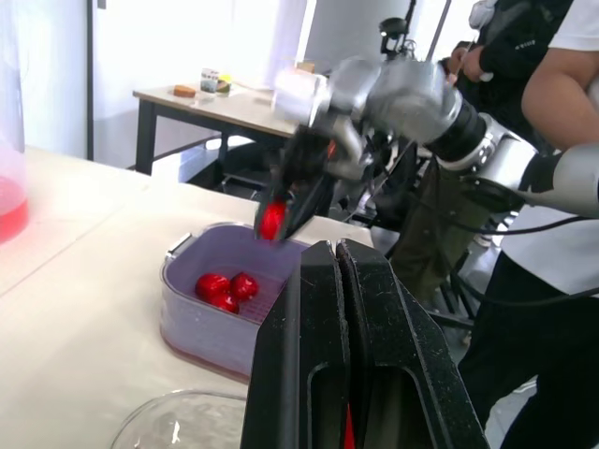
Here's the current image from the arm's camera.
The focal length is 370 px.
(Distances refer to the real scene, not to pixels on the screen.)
Measure pixel column 516, row 161 to pixel column 494, row 56, straight line. About 29.2 in
the depth at pixel column 144, row 337? About 13.1 in
How far is pixel column 494, row 56 from where the picture was taken? About 36.1 in
Depth order question: does pixel column 93, row 387 come after pixel column 516, row 161 going away from the camera? Yes or no? No
Would you say pixel column 99, row 333 lies more than 30 in from where the camera is? Yes or no? No
How far is pixel column 325, row 120 from where the picture was taken? About 10.5 in
What's the range from the camera to pixel column 318, row 166? About 11.0 in
